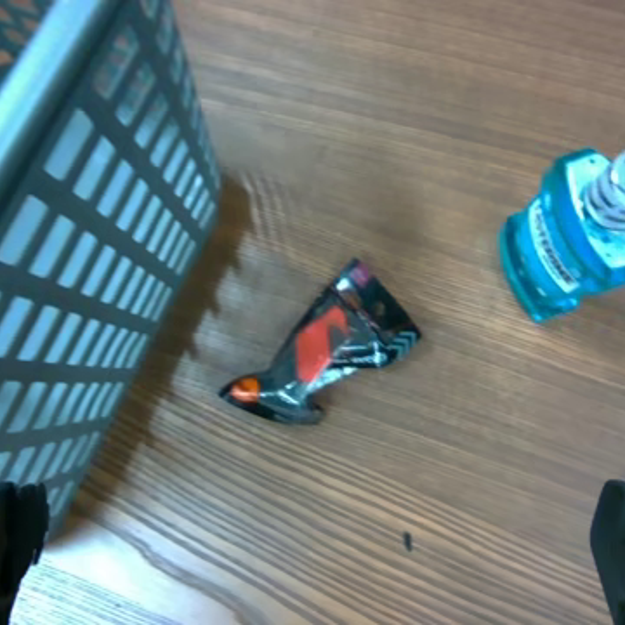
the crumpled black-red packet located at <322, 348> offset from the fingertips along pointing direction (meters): 0.27
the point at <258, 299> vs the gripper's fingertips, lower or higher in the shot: higher
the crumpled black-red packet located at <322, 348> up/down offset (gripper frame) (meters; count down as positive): 0.12
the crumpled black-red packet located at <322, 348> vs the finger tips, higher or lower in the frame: higher
